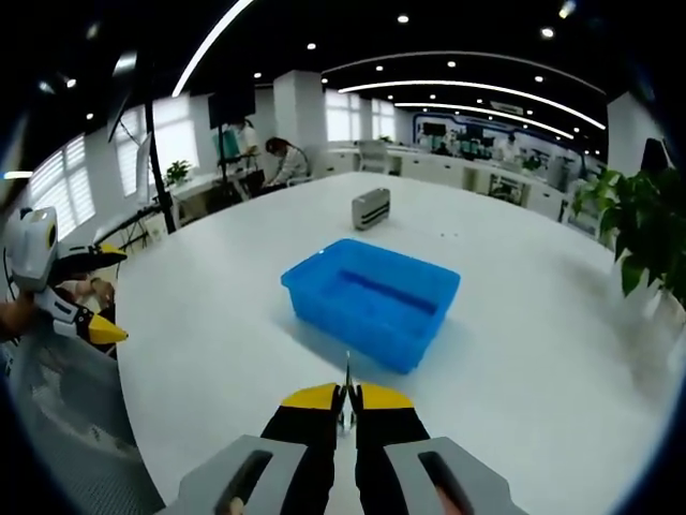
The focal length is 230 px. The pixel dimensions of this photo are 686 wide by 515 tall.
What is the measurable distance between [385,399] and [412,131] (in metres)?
6.91

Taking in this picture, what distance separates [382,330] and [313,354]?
81mm

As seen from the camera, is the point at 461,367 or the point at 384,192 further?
the point at 384,192

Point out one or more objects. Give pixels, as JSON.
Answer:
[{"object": "thin steel tweezers", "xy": [347, 378]}, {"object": "blue rectangular plastic container", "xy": [354, 310]}]

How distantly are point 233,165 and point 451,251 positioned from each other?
2392mm

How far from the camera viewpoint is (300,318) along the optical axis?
0.862ft

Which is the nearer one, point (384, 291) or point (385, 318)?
point (385, 318)

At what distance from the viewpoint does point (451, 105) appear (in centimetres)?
405.8

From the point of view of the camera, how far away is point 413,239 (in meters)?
0.43

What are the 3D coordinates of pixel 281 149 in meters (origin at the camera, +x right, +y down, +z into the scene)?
(-0.630, -1.219, 1.914)

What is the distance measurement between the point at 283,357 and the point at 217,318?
120mm

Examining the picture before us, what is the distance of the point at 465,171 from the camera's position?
7.007 feet

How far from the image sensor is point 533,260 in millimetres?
354

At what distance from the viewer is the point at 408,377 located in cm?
19.2

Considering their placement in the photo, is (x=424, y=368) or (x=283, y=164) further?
(x=283, y=164)

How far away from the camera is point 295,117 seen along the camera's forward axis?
330.0 centimetres

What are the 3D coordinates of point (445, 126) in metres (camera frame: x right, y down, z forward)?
(2.352, -3.506, 4.139)

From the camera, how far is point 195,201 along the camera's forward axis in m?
2.25
